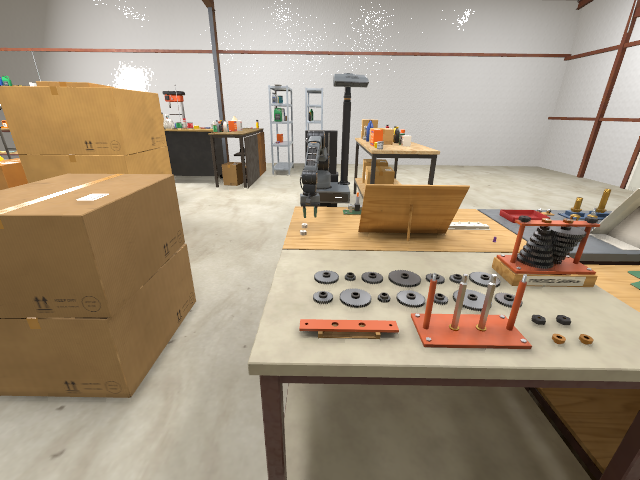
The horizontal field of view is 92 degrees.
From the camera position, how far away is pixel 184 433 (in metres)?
1.439

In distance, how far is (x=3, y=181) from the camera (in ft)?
10.124

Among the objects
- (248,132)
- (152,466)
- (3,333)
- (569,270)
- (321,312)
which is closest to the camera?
(321,312)

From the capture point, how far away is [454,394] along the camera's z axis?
1.360 meters

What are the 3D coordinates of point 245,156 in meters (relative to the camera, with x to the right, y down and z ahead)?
(-1.419, -1.590, 5.865)

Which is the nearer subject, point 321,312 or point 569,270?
point 321,312

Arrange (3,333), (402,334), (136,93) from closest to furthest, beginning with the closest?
(402,334), (3,333), (136,93)

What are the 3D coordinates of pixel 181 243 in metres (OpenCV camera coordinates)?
(-0.988, 0.025, 2.196)

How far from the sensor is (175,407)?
1.565m

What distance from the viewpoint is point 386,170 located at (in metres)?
4.661

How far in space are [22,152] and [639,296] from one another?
13.276ft

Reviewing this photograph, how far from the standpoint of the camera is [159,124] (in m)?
3.189

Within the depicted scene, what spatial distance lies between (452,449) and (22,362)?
6.585ft

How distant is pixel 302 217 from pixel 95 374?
51.94 inches

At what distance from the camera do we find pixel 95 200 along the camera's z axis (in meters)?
1.447

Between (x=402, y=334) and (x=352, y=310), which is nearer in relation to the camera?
(x=402, y=334)

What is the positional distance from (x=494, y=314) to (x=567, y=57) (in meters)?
10.460

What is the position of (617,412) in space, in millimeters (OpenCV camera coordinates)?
(1243, 721, 1286)

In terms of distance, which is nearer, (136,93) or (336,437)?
(336,437)

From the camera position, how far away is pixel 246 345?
1.987m

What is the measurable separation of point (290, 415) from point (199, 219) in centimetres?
356.2

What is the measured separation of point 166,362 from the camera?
72.63 inches

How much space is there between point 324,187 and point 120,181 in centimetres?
123.7
